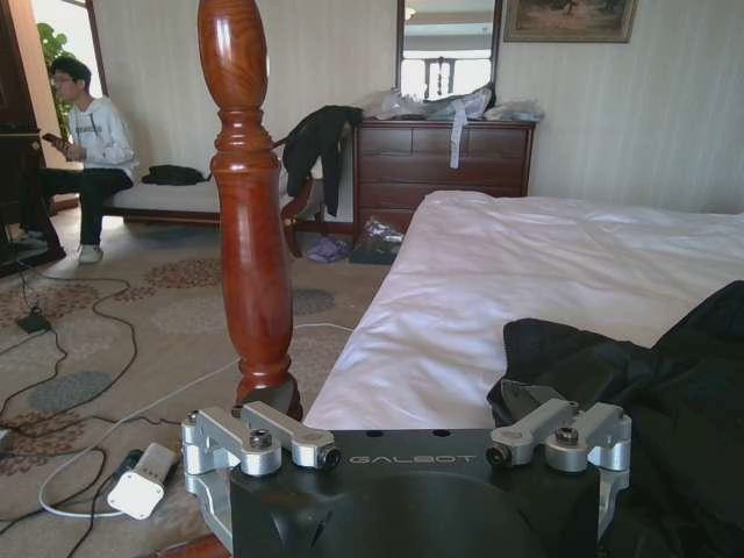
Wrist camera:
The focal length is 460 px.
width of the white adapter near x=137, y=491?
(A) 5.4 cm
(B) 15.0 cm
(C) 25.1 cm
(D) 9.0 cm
(D) 9.0 cm
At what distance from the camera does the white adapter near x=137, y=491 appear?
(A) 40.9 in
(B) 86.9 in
(A) 40.9 in
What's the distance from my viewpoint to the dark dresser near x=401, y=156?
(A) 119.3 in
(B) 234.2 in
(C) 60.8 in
(A) 119.3 in
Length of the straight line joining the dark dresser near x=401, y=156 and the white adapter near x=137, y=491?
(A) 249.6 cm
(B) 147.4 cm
(A) 249.6 cm
